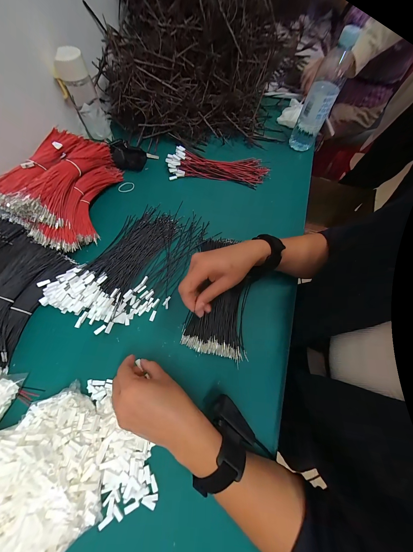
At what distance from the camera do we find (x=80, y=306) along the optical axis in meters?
0.36

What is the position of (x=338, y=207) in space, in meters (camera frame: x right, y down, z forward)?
(0.816, -0.424, 1.255)

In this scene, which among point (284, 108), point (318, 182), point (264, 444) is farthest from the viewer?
point (318, 182)

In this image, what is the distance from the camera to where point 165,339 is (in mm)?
362

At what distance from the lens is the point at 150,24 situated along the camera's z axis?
480 millimetres

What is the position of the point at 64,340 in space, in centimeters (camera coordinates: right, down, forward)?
(-25.2, 11.4, 36.0)

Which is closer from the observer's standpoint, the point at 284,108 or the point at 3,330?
the point at 3,330

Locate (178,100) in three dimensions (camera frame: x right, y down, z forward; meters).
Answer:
(-0.070, -0.439, 0.506)

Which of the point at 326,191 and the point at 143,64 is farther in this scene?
the point at 326,191

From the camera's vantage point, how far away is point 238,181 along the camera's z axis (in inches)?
20.54

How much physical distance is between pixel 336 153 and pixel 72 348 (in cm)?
155.9

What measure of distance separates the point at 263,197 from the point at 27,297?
0.56m

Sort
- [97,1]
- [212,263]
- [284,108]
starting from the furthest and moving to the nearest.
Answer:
[284,108] > [97,1] > [212,263]

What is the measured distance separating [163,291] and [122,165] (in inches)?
14.85

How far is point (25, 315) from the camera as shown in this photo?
360 mm

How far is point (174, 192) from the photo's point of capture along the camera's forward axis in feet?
1.76

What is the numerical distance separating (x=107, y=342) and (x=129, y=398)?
0.15m

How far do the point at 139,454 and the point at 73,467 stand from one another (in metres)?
0.08

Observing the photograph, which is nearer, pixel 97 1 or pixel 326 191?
pixel 97 1

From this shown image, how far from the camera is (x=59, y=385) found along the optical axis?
330 millimetres

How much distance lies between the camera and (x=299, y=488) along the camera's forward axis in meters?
0.24

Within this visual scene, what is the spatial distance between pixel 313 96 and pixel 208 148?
28.0cm

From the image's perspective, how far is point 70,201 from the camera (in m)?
0.41
